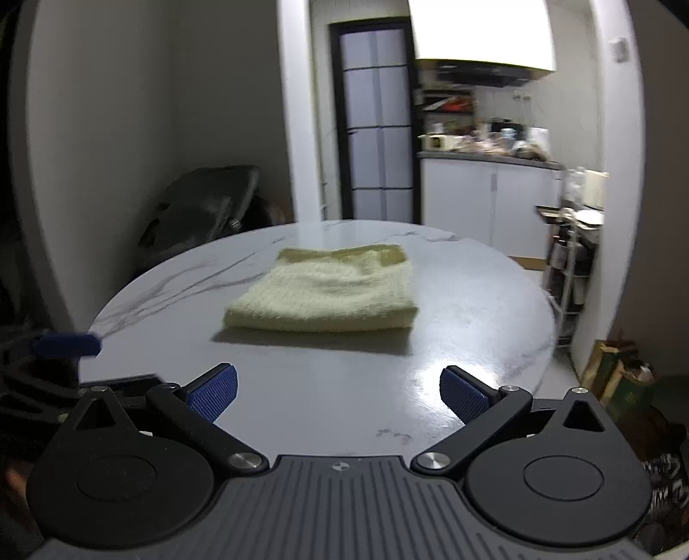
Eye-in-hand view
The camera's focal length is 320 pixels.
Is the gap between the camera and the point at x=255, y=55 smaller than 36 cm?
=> no
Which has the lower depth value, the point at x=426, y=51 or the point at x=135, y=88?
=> point at x=135, y=88
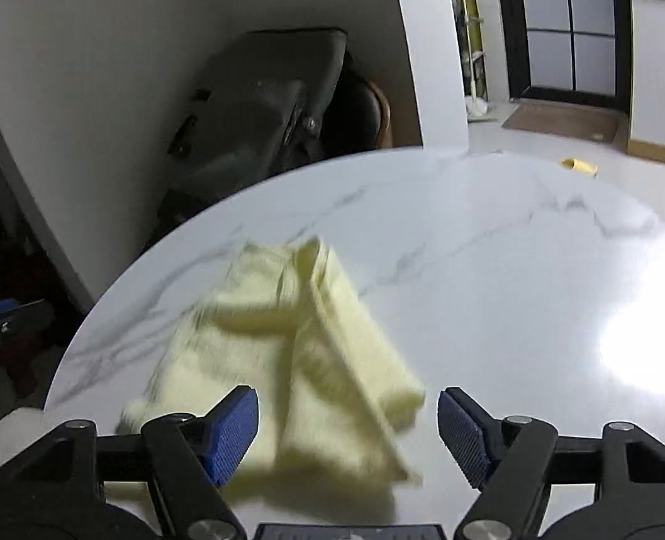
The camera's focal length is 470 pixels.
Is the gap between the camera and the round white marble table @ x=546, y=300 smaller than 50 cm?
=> yes
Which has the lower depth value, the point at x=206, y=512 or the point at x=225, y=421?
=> point at x=206, y=512
